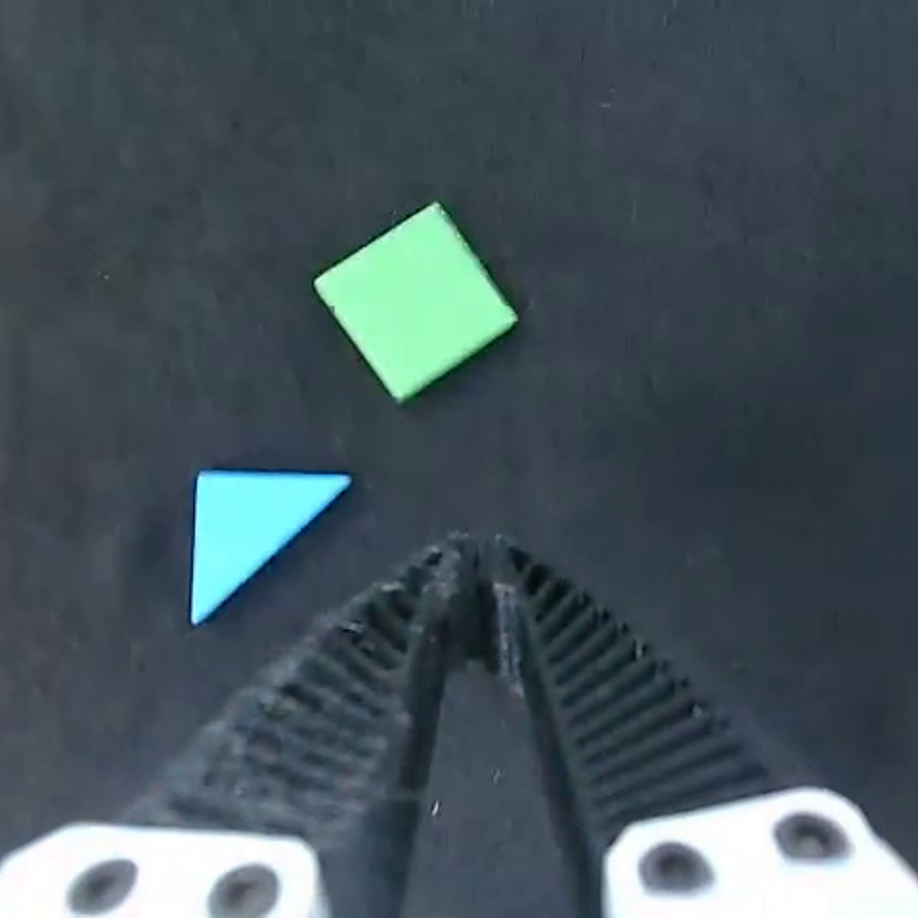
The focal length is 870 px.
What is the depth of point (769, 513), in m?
0.23
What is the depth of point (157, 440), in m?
0.20
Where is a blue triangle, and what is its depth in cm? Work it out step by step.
Location: (245, 534)
Edges: (199, 473), (275, 554)
Size in the image = sqrt((275 - 199)**2 + (554 - 473)**2) = 111 px
Physical size ~ 2.6 cm
Distance = focal length * physical size / size in the image = 870 * 2.6 / 111 = 20.4 cm
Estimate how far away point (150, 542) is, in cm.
20.1
